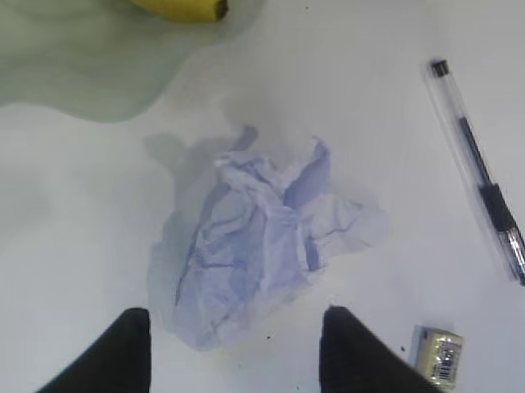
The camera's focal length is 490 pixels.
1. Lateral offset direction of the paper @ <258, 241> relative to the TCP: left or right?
right
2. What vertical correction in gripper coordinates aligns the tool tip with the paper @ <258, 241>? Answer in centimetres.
2.2 cm down
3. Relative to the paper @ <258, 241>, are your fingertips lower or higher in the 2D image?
lower
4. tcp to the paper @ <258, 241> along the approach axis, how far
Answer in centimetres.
10.9 cm
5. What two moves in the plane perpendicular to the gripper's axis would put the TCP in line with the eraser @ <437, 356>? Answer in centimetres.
12.2 cm right / 11.3 cm down
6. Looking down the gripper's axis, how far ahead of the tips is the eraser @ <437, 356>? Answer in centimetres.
14.5 cm
